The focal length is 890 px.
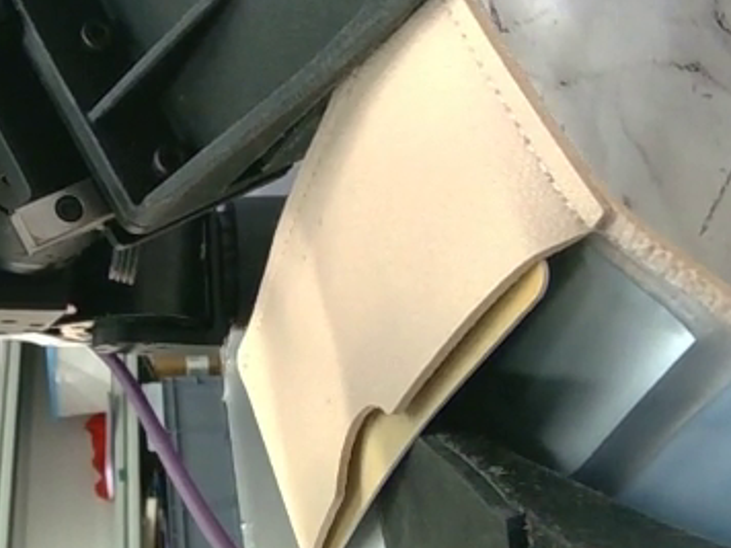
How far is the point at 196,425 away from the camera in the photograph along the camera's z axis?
231.6 cm

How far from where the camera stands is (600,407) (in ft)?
0.356

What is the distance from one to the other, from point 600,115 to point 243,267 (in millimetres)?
194

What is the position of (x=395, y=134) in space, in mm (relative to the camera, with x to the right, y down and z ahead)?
(3, -19, 126)

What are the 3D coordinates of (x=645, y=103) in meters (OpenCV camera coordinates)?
(0.060, -0.037, 0.214)

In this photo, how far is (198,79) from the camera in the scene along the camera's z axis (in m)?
0.162

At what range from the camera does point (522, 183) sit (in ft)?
0.352

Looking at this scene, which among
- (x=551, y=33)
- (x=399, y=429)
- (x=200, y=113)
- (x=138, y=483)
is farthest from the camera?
(x=138, y=483)

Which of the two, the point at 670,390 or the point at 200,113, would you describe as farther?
the point at 200,113

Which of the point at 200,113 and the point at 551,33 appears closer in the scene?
the point at 200,113

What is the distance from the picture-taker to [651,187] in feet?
0.696

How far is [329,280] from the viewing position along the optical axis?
0.145 meters

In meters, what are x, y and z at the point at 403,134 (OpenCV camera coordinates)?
(0.004, -0.019, 0.125)

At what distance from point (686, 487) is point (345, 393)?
0.054 metres

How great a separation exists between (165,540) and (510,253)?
2259 millimetres

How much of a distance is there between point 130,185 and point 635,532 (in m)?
0.114

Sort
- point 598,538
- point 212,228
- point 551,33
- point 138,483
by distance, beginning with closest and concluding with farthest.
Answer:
point 598,538 → point 551,33 → point 212,228 → point 138,483

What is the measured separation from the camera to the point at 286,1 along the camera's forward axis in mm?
140

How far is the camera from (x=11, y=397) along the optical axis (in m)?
2.369

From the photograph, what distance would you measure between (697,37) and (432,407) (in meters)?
0.115

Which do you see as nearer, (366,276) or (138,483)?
(366,276)

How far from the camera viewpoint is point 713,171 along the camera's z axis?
192 mm

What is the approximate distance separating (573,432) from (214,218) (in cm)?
29.4
